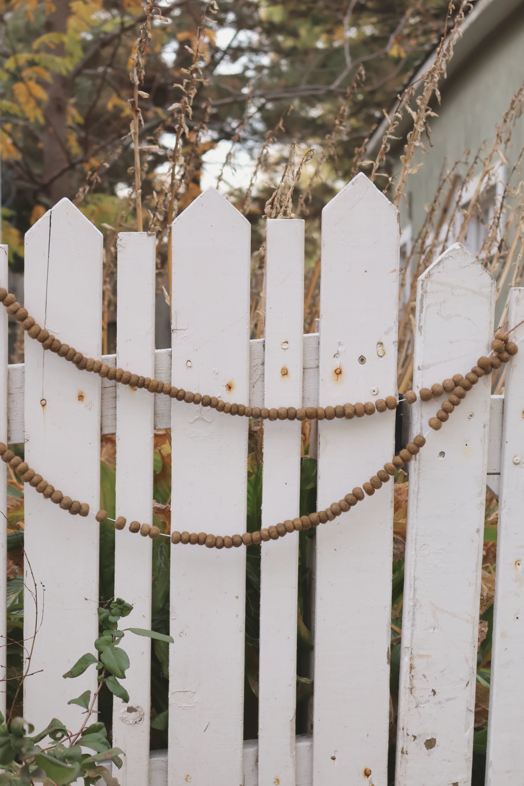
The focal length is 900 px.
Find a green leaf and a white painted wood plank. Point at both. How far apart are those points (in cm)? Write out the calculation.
Green leaf: at (152, 634), depth ≈ 94.8 cm
White painted wood plank: at (63, 458), depth ≈ 113.7 cm
Gap in the image plane ≈ 21.9 cm
Depth gap = 113.7 - 94.8 = 18.9 cm
Total distance = √(gap in the image plane² + depth gap²) = √(21.9² + 18.9²) = 28.9 cm
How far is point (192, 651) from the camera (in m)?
1.150
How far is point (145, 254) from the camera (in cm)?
112.3
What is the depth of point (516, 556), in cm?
117.7
